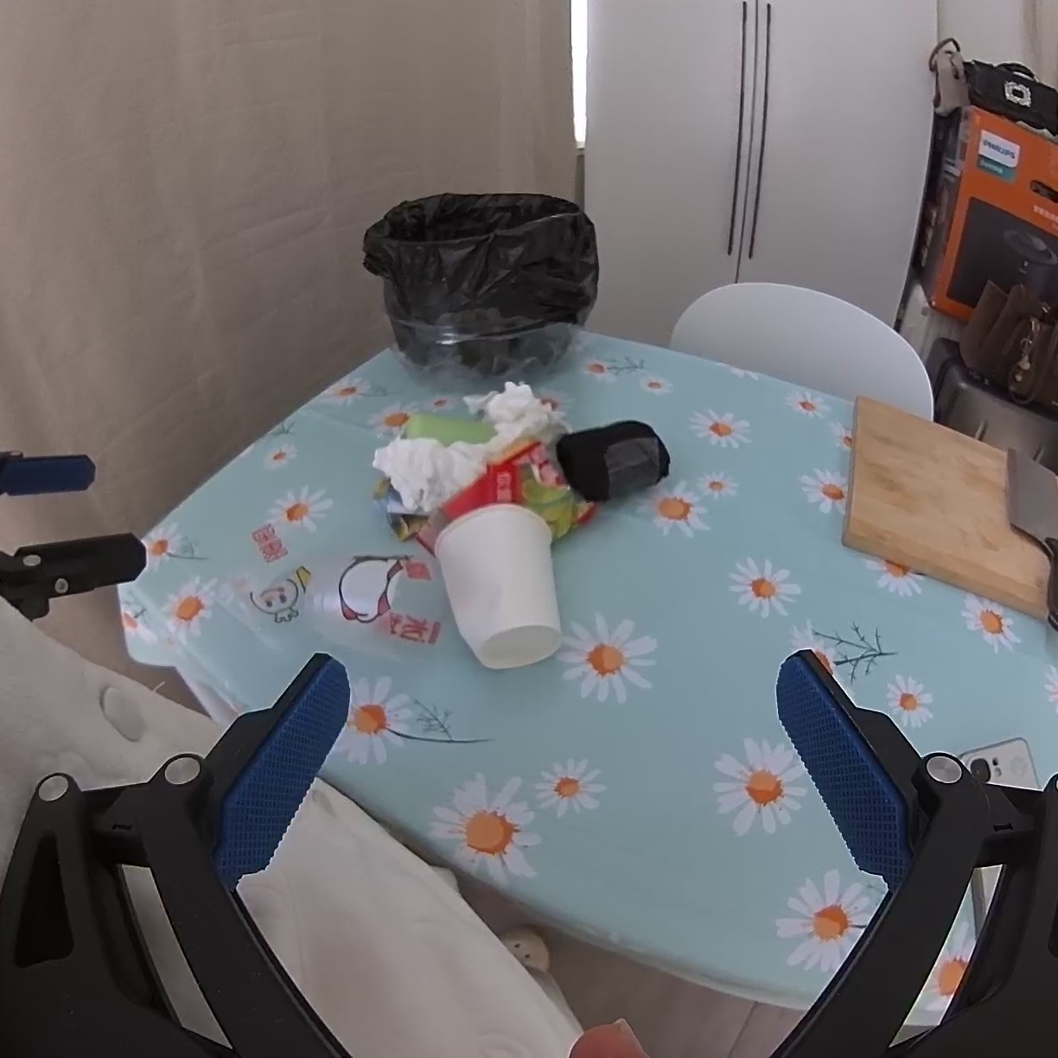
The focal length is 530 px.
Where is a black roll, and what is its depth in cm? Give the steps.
Position in the image: (613, 457)
Edges: (563, 474), (666, 449)
Size in the image = √((666 - 563)² + (474 - 449)²) = 106 px
Physical size ≈ 8.9 cm
Depth = focal length · physical size / size in the image = 530 · 8.9 / 106 = 44.5 cm
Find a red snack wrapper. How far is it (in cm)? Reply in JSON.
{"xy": [496, 483], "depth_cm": 38.5}
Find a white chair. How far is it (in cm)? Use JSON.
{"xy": [800, 340], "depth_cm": 65.4}
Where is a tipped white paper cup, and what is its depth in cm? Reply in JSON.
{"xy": [501, 586], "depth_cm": 31.5}
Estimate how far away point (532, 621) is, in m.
0.301
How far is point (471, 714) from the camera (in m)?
0.310
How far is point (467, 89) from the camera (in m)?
0.837
